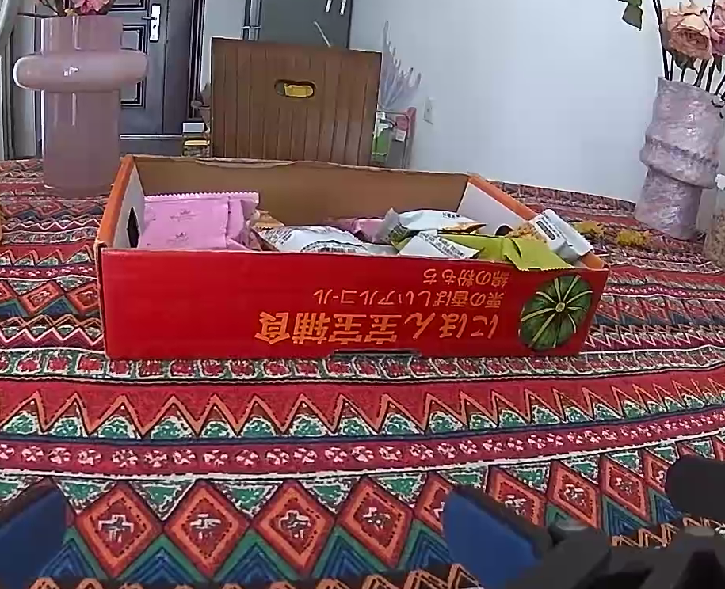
(1) distance camera the surface at (544,80)
Give it in m.
Solution: Roughly 1.44 meters from the viewpoint.
(2) From the camera's viewpoint, is the surface at (31,130) closer in than the surface at (550,116)?
Solution: no
(3) The surface at (116,516) nearer to the lens than the surface at (358,9)?
Solution: yes
(4) How far into the scene is the surface at (79,108), counting from the camera in m?
Solution: 0.56 meters or so.
(5) Estimate the real-world distance between the surface at (116,516) and the surface at (550,116). Give it in m.
Solution: Best guess: 1.46 meters.
(6) Please tell me the depth of the surface at (612,171) as seen from the camera. Give it in m.
Solution: Maybe 1.21 meters.
